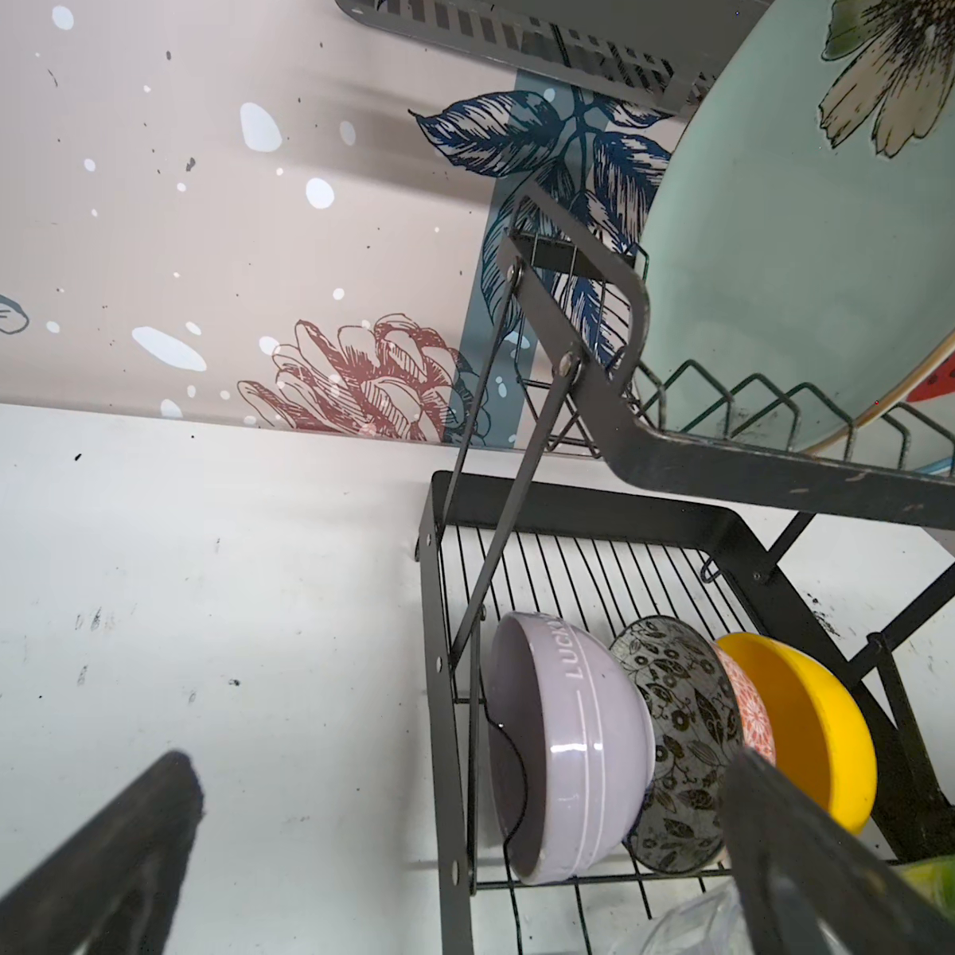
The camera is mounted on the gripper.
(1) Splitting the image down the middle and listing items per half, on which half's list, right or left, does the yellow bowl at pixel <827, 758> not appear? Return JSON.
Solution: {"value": "left"}
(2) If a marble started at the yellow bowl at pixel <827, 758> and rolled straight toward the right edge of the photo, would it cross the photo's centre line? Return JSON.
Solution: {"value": "no"}
